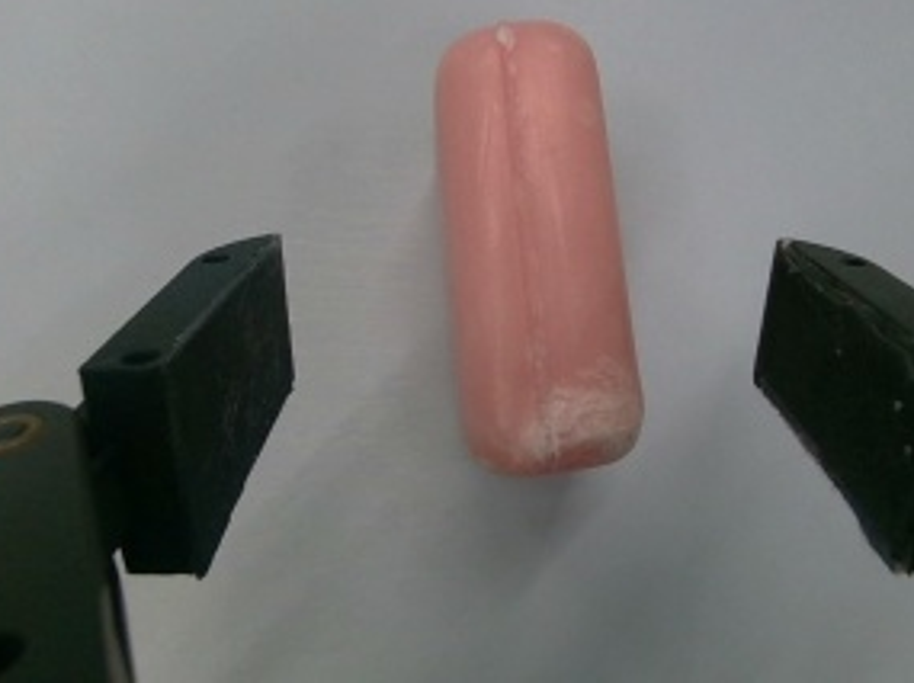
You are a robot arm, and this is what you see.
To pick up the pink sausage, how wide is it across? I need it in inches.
My estimate is 1.1 inches.

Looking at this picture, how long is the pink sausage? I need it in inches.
Around 3.0 inches, longest side.

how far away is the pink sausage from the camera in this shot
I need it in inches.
Estimated at 4.4 inches.

